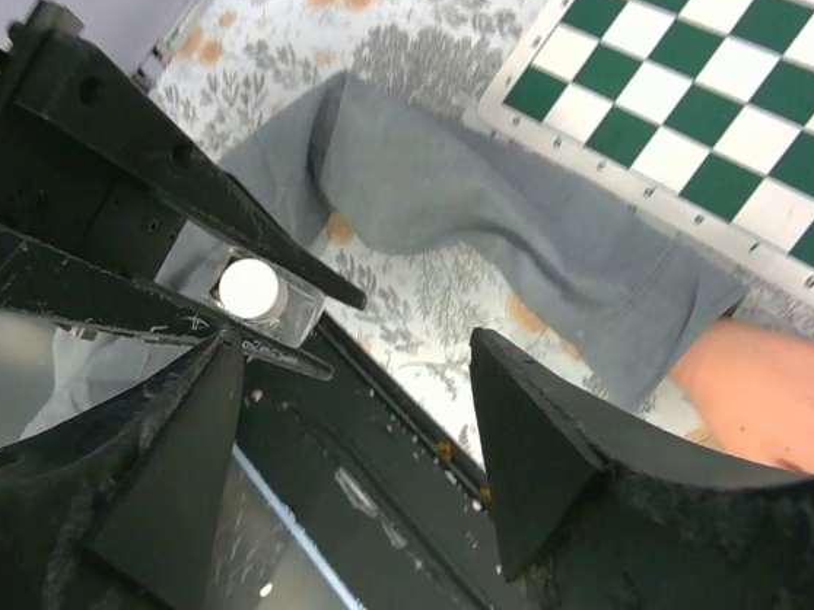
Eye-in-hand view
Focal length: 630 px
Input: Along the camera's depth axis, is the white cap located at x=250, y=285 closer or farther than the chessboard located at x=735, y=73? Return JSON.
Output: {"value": "closer"}
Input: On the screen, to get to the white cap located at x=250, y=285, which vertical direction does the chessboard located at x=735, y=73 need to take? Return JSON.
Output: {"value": "down"}
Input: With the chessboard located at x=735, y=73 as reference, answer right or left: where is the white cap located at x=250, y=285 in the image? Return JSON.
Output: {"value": "left"}
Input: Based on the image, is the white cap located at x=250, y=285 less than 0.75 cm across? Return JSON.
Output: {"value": false}
